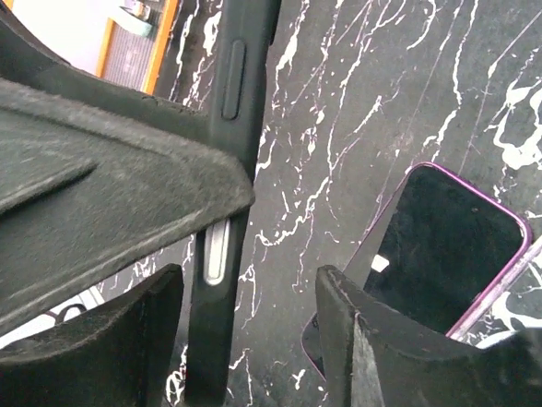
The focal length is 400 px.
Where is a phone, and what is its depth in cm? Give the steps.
Location: (444, 242)
Edge pixels: (382, 213), (492, 287)
Apparent span = √((492 − 382)² + (287 − 213)²) = 133 px
True span ≈ 7.1 cm
Distance = focal length × true span ÷ apparent span = 400 × 7.1 ÷ 133 = 21.4 cm
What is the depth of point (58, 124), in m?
0.08
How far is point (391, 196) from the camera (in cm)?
23.9
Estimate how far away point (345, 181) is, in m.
0.26
